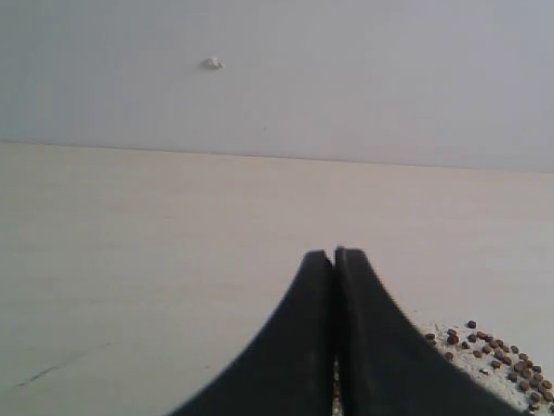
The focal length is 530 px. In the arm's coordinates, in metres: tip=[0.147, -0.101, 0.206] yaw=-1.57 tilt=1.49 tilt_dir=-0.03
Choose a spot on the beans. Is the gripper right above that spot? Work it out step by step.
Beans: at (502, 355)
Spot straight below the gripper: below the picture
Offset right in the picture ≈ 0.227 m
Offset up in the picture ≈ 0.256 m
Picture right, in the arm's axes = (cos(yaw), sin(yaw)) = (cos(-1.57), sin(-1.57)) = (0.001, -1.000)
Picture up, in the arm's axes = (-sin(yaw), cos(yaw)) = (1.000, 0.001)
Move = offset right × picture right + offset up × picture up = 0.227 × (0.001, -1.000) + 0.256 × (1.000, 0.001) = (0.256, -0.227) m
Goal = tip + move = (0.147, -0.101) + (0.256, -0.227) = (0.403, -0.328) m
Length of the move = √(0.256² + (-0.227)²) = 0.342 m
Lined up (within 0.02 m)? 0.342 ≥ 0.02, so no
